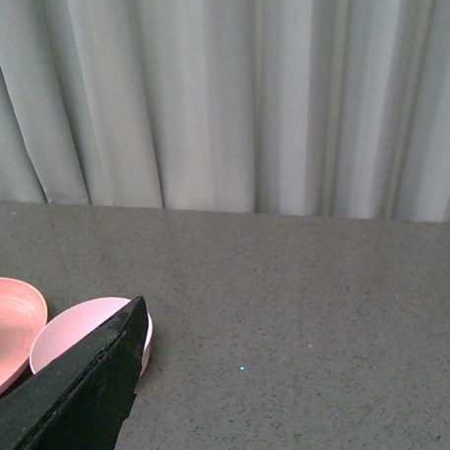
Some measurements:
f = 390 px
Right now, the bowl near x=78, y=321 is 42.6 centimeters from the gripper tips.
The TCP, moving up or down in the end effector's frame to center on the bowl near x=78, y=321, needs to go 25.8 centimeters down.
